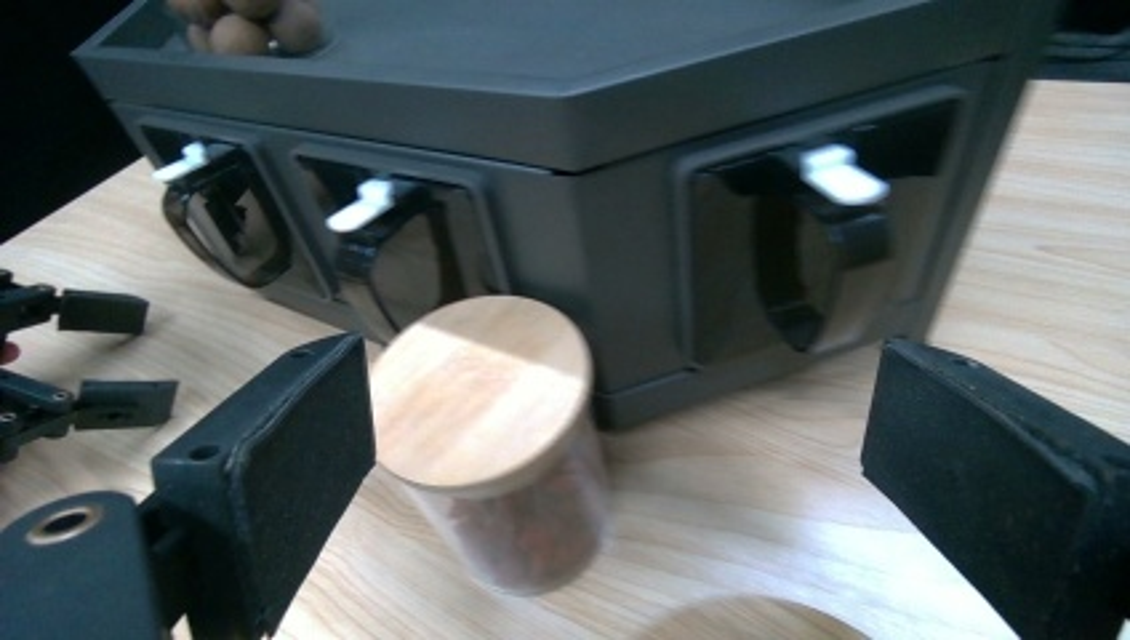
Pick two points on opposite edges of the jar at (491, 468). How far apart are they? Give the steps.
Physical size ~ 10.1 cm
Endpoints: (470, 301), (508, 591)
Size in pixels = sqrt((508 - 470)**2 + (591 - 301)**2) = 292 px
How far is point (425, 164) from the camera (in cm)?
17.3
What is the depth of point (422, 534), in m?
0.230
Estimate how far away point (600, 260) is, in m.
0.168
